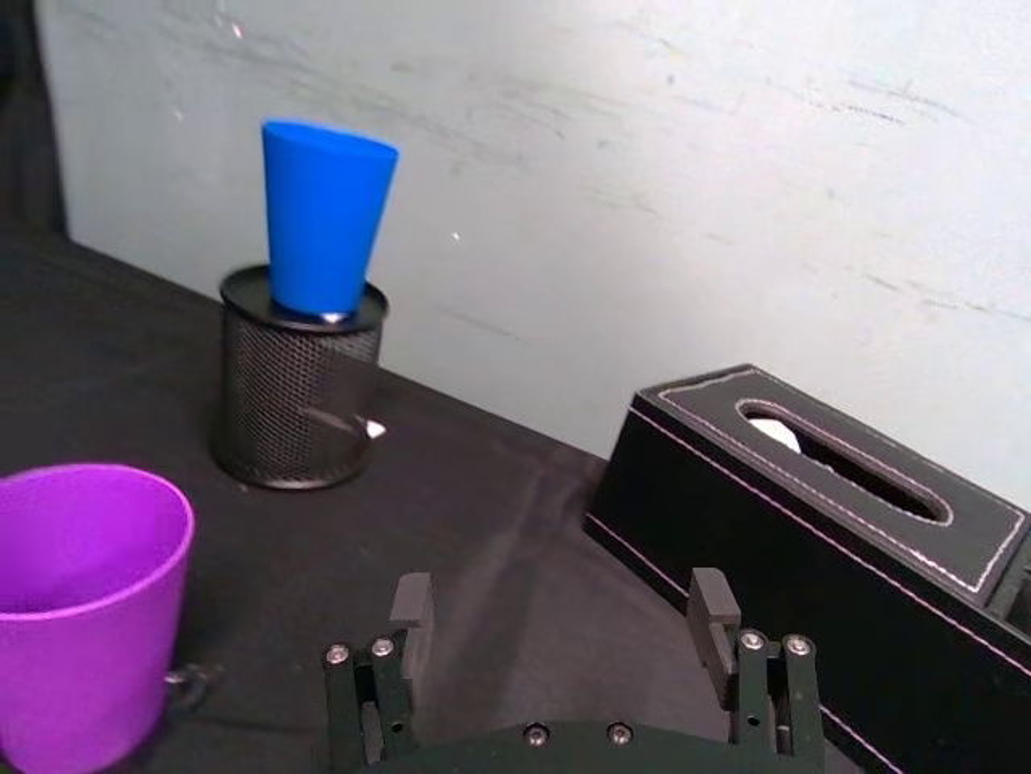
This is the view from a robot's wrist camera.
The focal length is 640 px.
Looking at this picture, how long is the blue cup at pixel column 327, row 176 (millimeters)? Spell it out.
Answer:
Ninety-six millimetres
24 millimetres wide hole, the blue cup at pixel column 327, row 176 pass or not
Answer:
No
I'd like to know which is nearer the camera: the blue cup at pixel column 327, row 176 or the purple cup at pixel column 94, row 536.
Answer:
The purple cup
